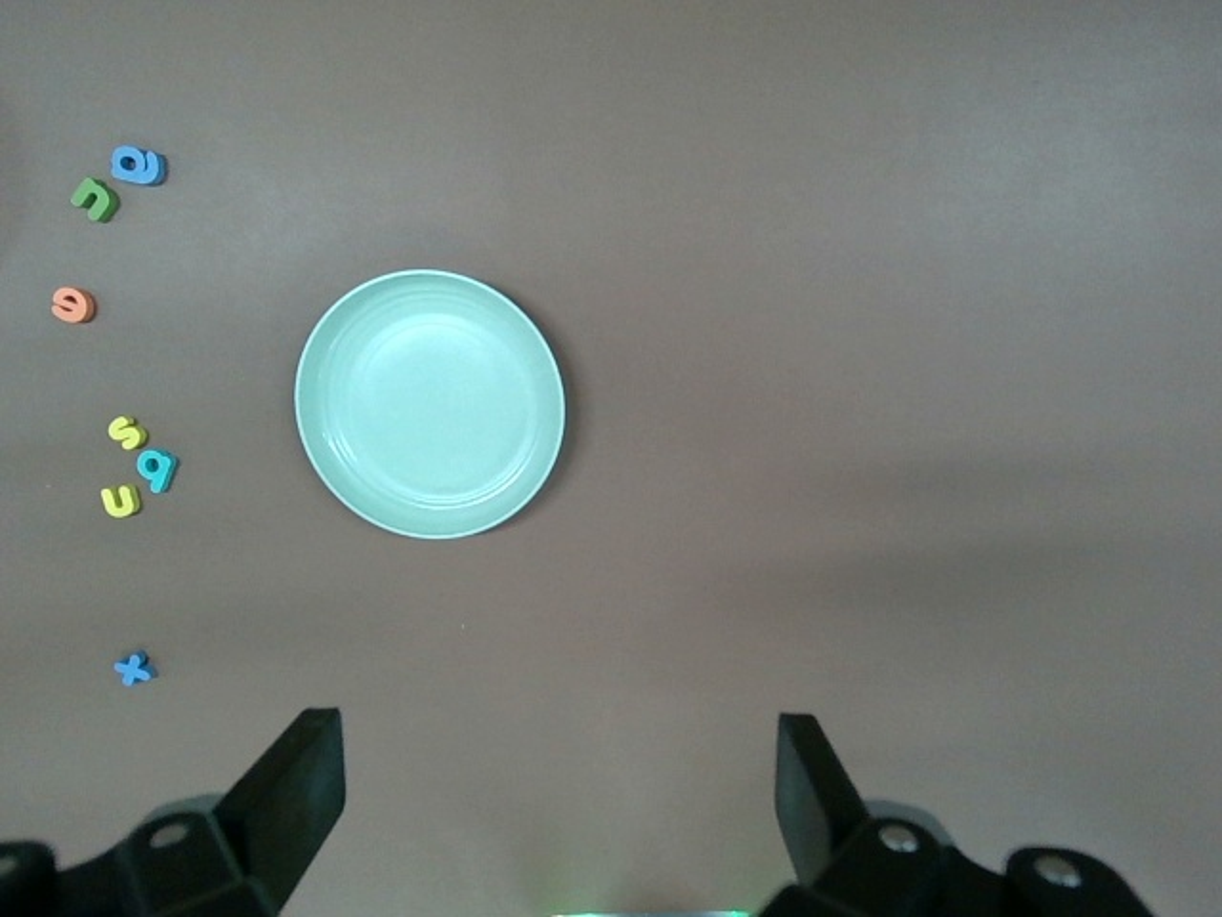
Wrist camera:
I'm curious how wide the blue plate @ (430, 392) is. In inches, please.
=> To fit around the blue plate @ (430, 392), the fingers should spread 7.8 in.
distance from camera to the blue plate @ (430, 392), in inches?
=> From the lens, the blue plate @ (430, 392) is about 22.0 in away.
